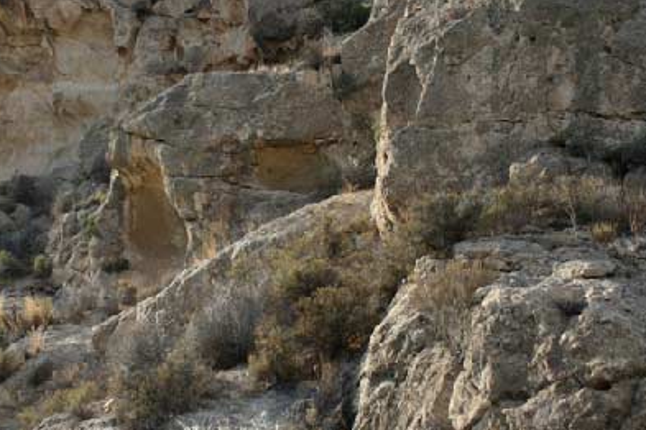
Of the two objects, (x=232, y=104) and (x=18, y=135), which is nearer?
(x=232, y=104)

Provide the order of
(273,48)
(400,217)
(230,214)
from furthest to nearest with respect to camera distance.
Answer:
(273,48) → (230,214) → (400,217)

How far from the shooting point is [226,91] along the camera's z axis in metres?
13.9

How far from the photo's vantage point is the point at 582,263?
6.55 m

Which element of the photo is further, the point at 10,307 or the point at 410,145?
the point at 10,307

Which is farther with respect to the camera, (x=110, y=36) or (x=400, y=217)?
(x=110, y=36)

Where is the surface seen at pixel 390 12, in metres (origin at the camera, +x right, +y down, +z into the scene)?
(1.00, -3.04, 13.39)

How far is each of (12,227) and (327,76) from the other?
8453 millimetres

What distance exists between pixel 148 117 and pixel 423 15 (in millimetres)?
5497

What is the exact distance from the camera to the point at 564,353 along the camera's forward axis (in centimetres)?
568

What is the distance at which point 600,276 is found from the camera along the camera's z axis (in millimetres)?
6436

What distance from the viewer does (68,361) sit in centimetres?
1109

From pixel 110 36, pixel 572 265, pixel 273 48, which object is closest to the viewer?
pixel 572 265

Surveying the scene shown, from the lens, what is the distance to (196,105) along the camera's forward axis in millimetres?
13838

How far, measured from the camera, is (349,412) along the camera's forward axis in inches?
269

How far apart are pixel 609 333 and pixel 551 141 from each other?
11.4 feet

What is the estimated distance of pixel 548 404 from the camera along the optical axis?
5463 millimetres

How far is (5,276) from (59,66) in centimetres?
705

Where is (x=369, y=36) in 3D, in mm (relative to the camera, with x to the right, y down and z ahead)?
(673, -2655, 13294)

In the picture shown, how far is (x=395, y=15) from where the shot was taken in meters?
13.3

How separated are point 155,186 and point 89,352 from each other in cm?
408

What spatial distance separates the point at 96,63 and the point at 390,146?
1389 cm

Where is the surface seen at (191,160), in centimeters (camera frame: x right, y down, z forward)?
(-200, -84, 1336)
